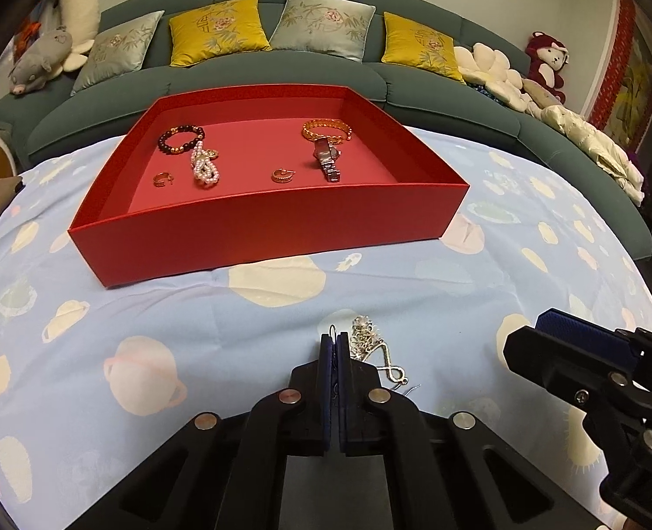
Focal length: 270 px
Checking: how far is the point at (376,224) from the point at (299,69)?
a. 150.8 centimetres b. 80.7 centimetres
b
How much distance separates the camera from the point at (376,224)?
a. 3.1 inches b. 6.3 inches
b
